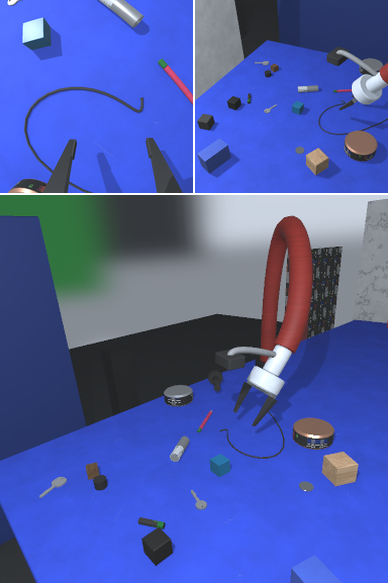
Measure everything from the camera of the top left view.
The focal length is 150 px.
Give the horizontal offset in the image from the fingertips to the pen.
9.2 cm to the right
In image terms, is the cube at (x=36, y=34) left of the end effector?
yep
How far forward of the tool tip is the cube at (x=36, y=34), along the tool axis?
7.4 cm
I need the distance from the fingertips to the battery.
14.8 cm
